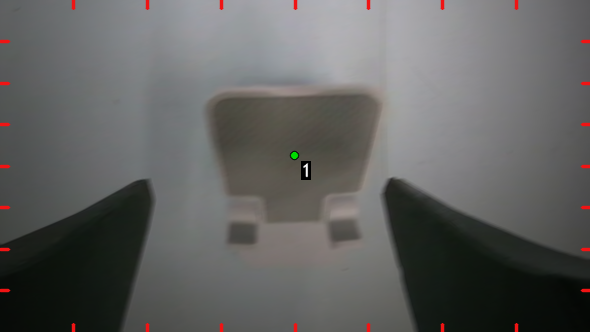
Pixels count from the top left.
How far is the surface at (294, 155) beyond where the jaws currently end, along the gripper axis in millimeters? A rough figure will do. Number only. 14
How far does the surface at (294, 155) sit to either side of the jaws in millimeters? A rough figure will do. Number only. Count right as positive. 11
